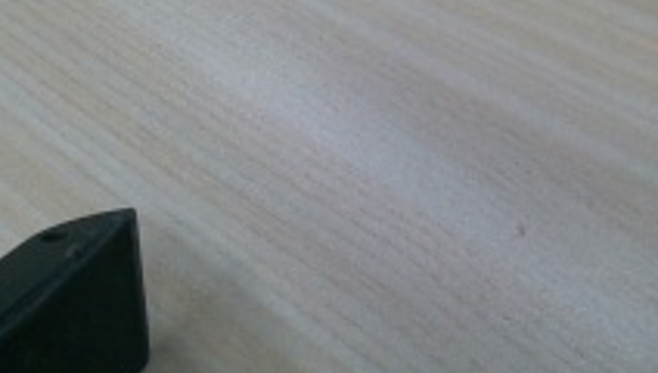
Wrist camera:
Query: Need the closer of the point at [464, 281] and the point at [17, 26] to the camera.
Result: the point at [464, 281]
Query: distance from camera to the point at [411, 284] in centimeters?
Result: around 10.3 centimeters
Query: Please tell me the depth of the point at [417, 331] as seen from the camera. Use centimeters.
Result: around 10.0 centimeters
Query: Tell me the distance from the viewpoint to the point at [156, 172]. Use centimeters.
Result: around 11.6 centimeters
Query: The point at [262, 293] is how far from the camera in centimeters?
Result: around 10.5 centimeters
